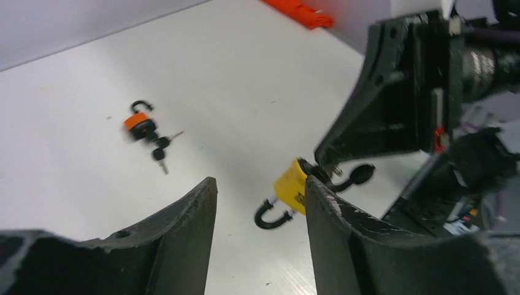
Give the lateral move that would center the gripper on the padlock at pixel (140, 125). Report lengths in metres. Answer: 0.217 metres left
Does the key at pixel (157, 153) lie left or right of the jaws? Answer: left
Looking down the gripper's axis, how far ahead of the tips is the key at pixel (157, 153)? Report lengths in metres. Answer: 0.208 metres
